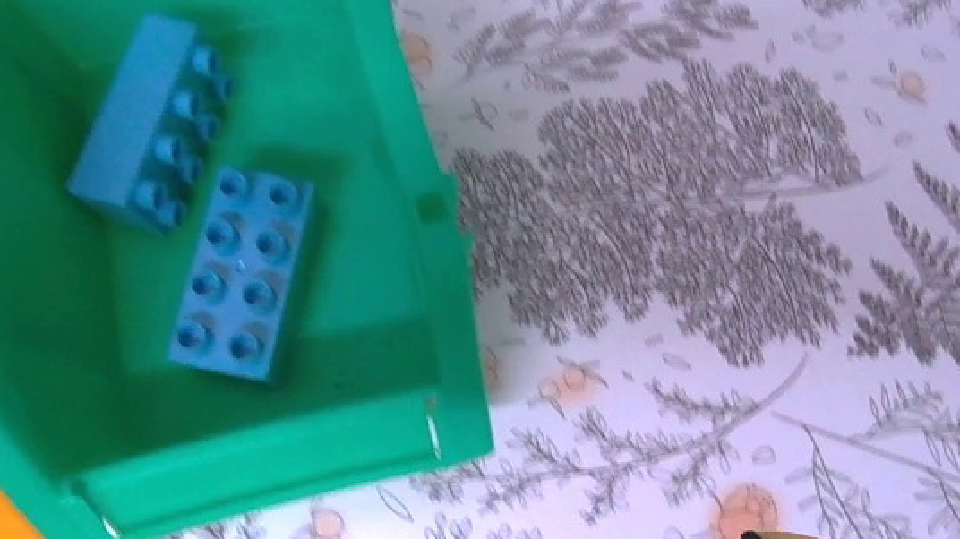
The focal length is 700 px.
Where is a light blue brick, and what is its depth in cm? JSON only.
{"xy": [138, 171], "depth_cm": 20.8}
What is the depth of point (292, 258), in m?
0.22
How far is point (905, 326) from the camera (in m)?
0.22
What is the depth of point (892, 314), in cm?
22.5
